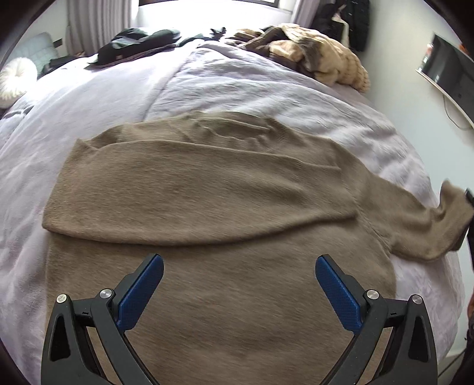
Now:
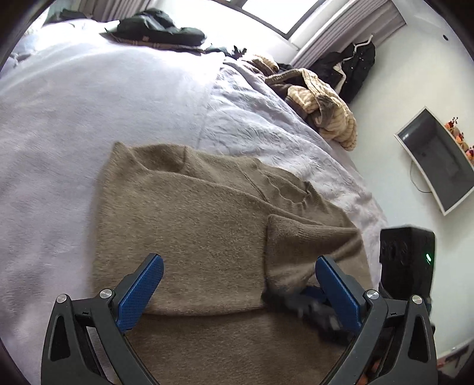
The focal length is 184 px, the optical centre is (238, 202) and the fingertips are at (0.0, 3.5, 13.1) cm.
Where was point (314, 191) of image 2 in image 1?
[280, 125]
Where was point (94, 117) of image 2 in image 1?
[71, 129]
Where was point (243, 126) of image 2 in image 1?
[192, 89]
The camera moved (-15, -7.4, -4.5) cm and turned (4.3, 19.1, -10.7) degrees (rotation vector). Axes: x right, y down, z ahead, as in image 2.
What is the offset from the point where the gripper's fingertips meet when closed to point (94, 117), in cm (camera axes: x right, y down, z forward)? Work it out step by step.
In image 1: (71, 129)
Lens distortion: too large to triangulate
Depth by eye ~ 15.6 cm
Right of the camera ~ -17.8 cm
Down from the camera ~ -10.5 cm
From the fingertips = (right, down, depth) - fingertips = (-17.8, -10.5, 15.6) - (0.0, 3.5, 13.1) = (-17.8, -14.0, 2.5) cm
Would closing now pinch that exact spot? no
